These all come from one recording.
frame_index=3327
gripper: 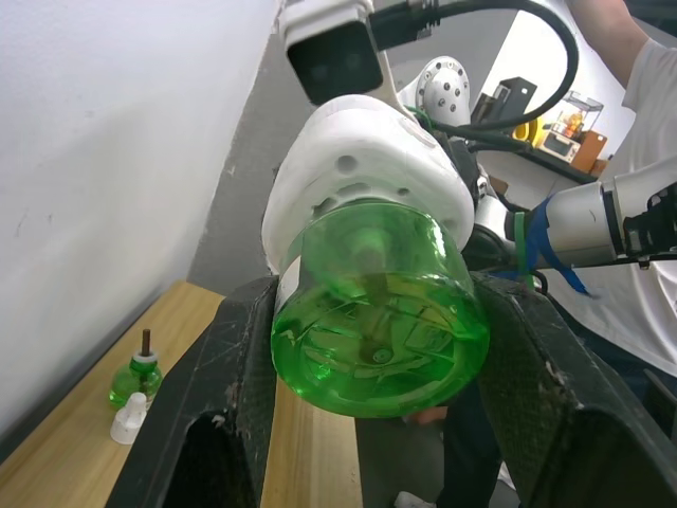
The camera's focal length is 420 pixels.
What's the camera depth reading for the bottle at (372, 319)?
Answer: The camera sees the bottle at (372, 319) at a depth of 7.9 centimetres.
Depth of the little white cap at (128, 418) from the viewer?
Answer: Looking through the camera, the little white cap at (128, 418) is about 27.3 centimetres away.
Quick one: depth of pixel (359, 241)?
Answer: The camera sees pixel (359, 241) at a depth of 8.5 centimetres.
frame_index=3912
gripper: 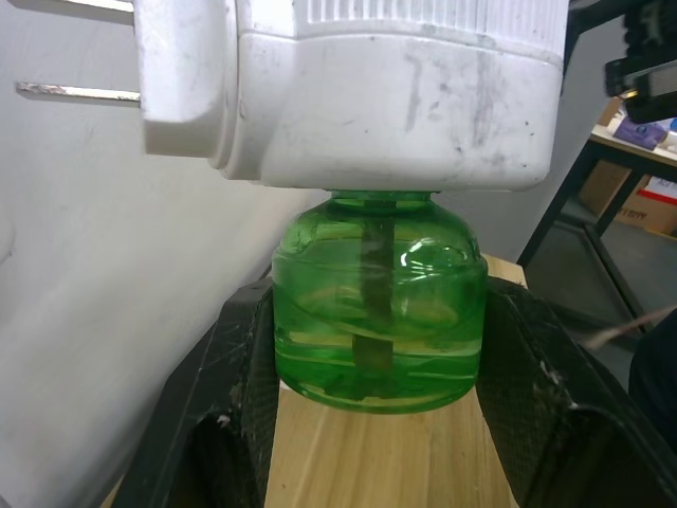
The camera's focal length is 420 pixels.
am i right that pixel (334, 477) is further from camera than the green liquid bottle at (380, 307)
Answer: Yes.
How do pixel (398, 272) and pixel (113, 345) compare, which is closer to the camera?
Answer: Comparing how far pixel (398, 272) and pixel (113, 345) are from the camera, the nearer is pixel (398, 272).
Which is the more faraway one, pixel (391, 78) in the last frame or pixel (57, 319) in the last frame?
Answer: Of pixel (391, 78) in the last frame and pixel (57, 319) in the last frame, the one with the larger depth is pixel (57, 319) in the last frame.
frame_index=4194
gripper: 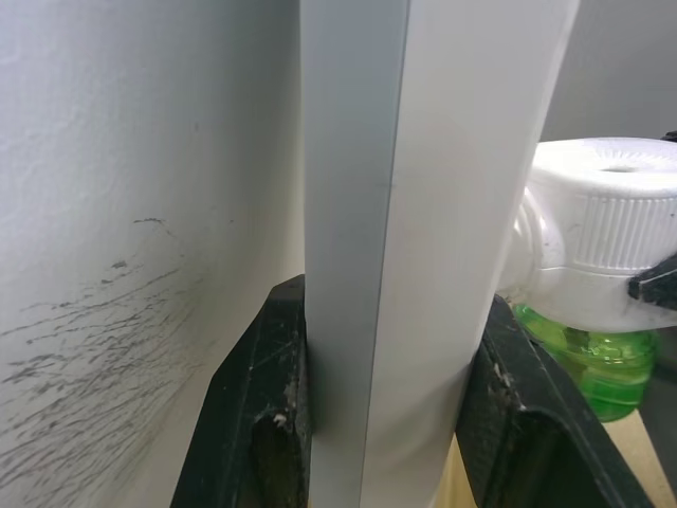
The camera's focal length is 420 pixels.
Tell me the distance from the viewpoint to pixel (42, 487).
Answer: The depth of pixel (42, 487) is 7.1 centimetres.
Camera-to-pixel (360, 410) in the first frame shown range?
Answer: The distance between the lens and pixel (360, 410) in the first frame shown is 9.0 centimetres.
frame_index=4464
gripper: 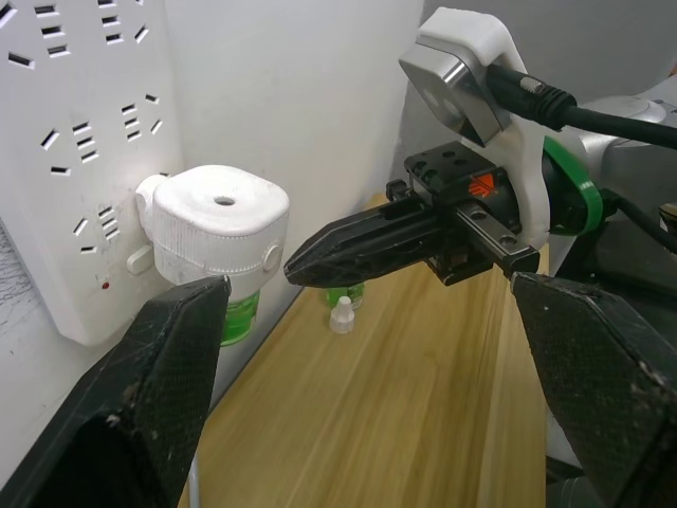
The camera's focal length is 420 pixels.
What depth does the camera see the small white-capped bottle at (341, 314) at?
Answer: From where the picture was taken, the small white-capped bottle at (341, 314) is about 43.9 centimetres away.
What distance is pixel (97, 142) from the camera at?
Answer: The estimated depth of pixel (97, 142) from the camera is 16.4 centimetres.
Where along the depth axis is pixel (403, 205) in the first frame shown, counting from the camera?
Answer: The distance from the camera to pixel (403, 205) in the first frame shown is 9.3 centimetres.
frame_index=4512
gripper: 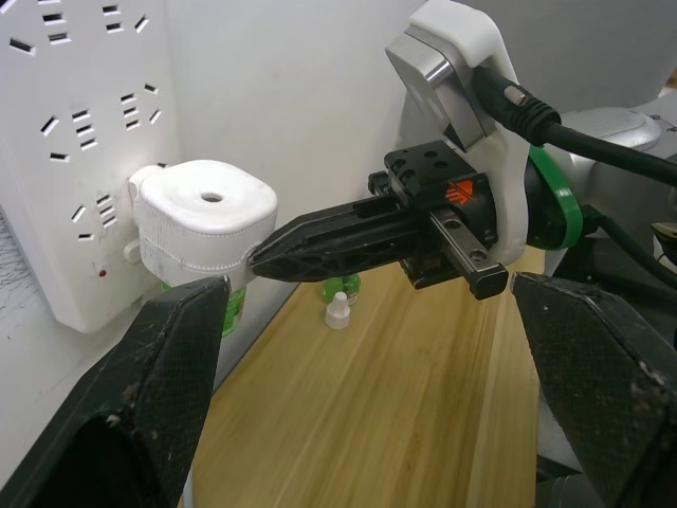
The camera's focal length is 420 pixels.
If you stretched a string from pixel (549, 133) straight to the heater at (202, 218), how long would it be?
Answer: The distance from pixel (549, 133) to the heater at (202, 218) is 12.6 centimetres.
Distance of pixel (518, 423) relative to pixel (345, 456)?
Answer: In the real scene, pixel (345, 456) and pixel (518, 423) are separated by 16.4 centimetres, point to point.
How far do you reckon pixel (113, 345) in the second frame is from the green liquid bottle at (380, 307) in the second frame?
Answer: The Euclidean distance from pixel (113, 345) in the second frame to the green liquid bottle at (380, 307) in the second frame measures 23.6 centimetres.
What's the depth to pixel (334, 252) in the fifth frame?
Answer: The z-distance from the camera to pixel (334, 252) in the fifth frame is 16.7 centimetres.
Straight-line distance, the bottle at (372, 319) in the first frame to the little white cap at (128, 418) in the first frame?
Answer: The distance of the bottle at (372, 319) in the first frame from the little white cap at (128, 418) in the first frame is about 26.0 centimetres.
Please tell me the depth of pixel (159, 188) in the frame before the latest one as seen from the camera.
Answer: Pixel (159, 188) in the frame before the latest one is at a depth of 17.8 centimetres.
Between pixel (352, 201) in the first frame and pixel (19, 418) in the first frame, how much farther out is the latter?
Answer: The additional distance from the camera to pixel (19, 418) in the first frame, beyond pixel (352, 201) in the first frame, is 21.4 centimetres.
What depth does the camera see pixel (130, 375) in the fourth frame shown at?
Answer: Pixel (130, 375) in the fourth frame shown has a depth from the camera of 6.2 centimetres.
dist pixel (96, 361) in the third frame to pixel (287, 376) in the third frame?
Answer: distance from pixel (96, 361) in the third frame to pixel (287, 376) in the third frame is roughly 4.0 centimetres
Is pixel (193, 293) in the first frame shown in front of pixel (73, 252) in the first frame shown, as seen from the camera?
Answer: No.
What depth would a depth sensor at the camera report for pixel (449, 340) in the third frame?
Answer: From where the picture was taken, pixel (449, 340) in the third frame is about 6.3 centimetres away.
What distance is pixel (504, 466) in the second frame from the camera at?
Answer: The range from the camera to pixel (504, 466) in the second frame is 7.4 centimetres.
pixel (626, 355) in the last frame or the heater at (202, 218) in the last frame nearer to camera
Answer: Between pixel (626, 355) in the last frame and the heater at (202, 218) in the last frame, the one that comes first in depth is pixel (626, 355) in the last frame.
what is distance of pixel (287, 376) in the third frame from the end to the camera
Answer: Pixel (287, 376) in the third frame from the end is at a depth of 6.1 centimetres.
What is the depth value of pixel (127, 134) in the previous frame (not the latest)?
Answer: Pixel (127, 134) in the previous frame (not the latest) appears at a camera distance of 17.5 centimetres.
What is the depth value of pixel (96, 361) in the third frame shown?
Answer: Pixel (96, 361) in the third frame shown has a depth from the camera of 7.6 centimetres.
